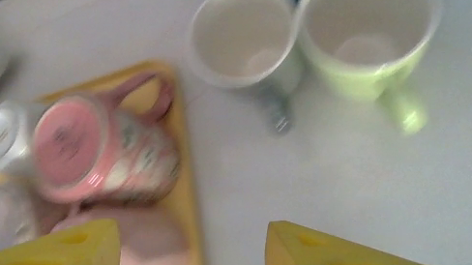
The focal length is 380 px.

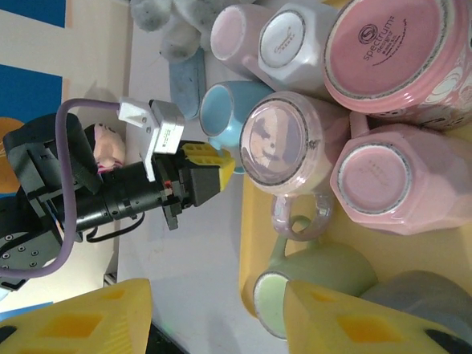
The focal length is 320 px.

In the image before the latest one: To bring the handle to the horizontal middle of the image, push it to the left.
